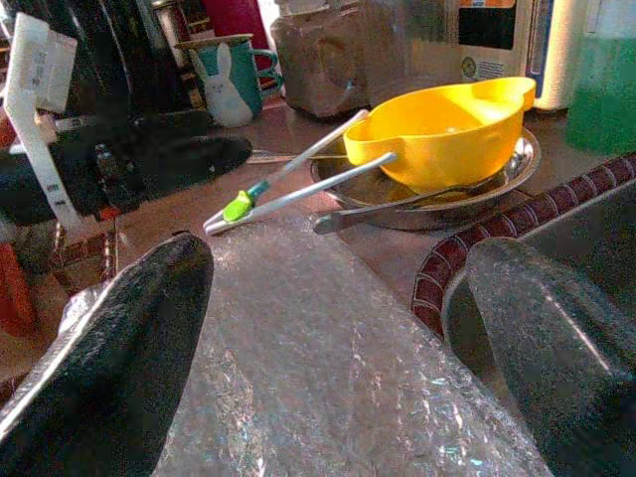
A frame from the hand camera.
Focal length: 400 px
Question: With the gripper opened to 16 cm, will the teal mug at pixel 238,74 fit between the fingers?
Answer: yes

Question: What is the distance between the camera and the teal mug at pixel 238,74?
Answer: It's roughly 49 cm from the lens.

